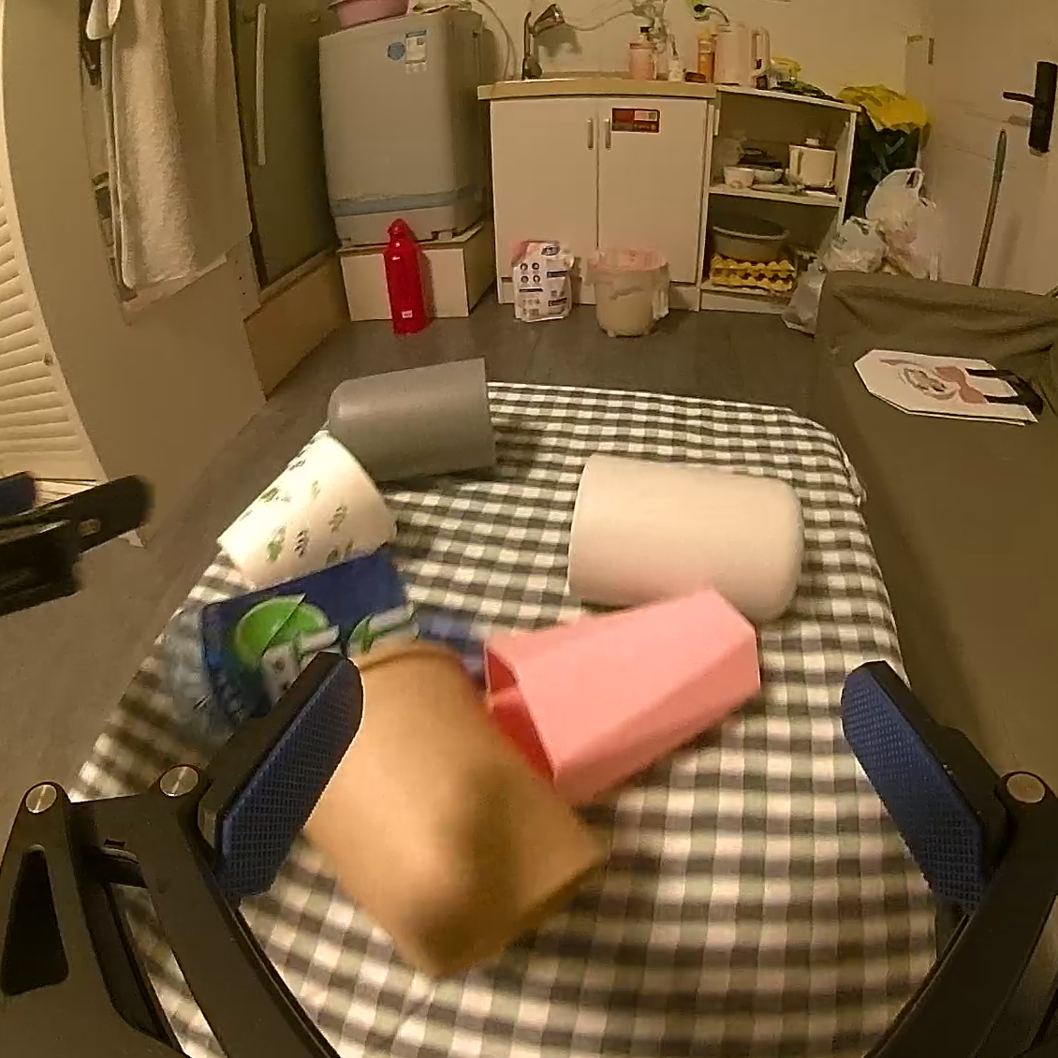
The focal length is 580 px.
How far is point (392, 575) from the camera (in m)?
0.215
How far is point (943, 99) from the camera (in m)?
1.368
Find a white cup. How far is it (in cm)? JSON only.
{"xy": [681, 544], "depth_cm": 24.3}
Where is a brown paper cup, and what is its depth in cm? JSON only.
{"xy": [447, 811], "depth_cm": 13.3}
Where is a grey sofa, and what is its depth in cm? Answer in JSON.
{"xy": [979, 551], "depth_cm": 59.7}
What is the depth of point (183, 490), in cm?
113.1
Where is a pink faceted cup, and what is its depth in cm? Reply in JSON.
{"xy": [634, 689], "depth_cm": 19.0}
